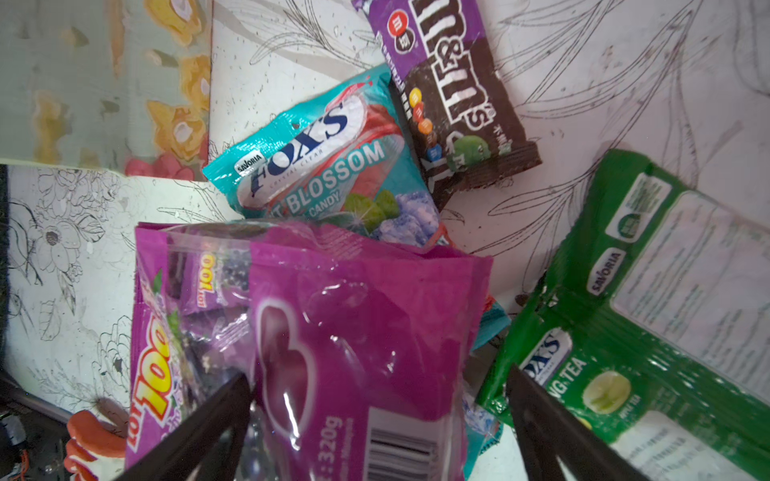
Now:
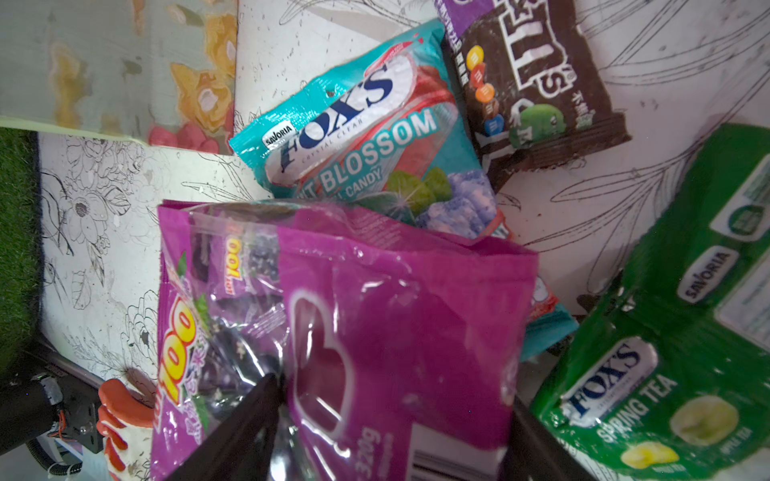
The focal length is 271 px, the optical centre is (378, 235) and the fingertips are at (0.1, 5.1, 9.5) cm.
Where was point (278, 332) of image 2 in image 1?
[246, 337]
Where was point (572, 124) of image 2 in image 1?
[495, 151]
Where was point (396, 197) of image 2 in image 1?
[352, 216]
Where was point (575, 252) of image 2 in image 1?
[511, 257]
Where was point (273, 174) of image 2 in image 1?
[244, 199]
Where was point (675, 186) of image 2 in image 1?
[582, 199]
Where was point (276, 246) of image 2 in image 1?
[248, 259]
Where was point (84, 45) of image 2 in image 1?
[65, 89]
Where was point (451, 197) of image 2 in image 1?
[398, 214]
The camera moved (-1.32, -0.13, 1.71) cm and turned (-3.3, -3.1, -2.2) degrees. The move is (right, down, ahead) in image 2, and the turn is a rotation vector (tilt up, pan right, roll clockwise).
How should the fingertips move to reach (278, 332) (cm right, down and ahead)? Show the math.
Match in image 1: (246, 337)
Lens distortion: small
Corrected for the turn = (246, 337) rotated by (3.3, 3.1, 2.2) degrees = (263, 313)
Disparity in y = 313 - 332 = -19 px
Pixels from centre = 313 - 235 = 78 px
Depth = (focal length * move down - pixels from centre * move ahead) / disparity = (271 * (-0.13) - 78 * 1.71) / (-19) = (-35.23 - 133.38) / (-19) = -168.61 / (-19) = 8.9 cm
Right of the camera ~ -3.3 cm
Down from the camera ~ 3.0 cm
Offset = (right, down, depth) - fingertips = (-3.3, 3.0, 8.9) - (0.1, 5.1, 9.5) = (-3.4, -2.1, -0.6) cm
If I closed now, would that point be between the fingertips? no
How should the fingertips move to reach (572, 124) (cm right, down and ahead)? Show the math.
Match in image 1: (495, 151)
Lens distortion: small
Corrected for the turn = (495, 151) rotated by (3.3, 3.1, 2.2) degrees = (519, 136)
Disparity in x = 519 - 572 = -53 px
Pixels from centre = 519 - 378 = 141 px
Depth = (focal length * move right - pixels from centre * move ahead) / disparity = (271 * (-1.32) - 141 * 1.71) / (-53) = (-357.72 - 241.11) / (-53) = -598.83 / (-53) = 11.3 cm
Right of the camera ~ 8.1 cm
Down from the camera ~ -4.3 cm
Offset = (right, down, depth) - fingertips = (8.1, -4.3, 11.3) - (0.1, 5.1, 9.5) = (8.0, -9.4, 1.8) cm
If I closed now, would that point be between the fingertips? no
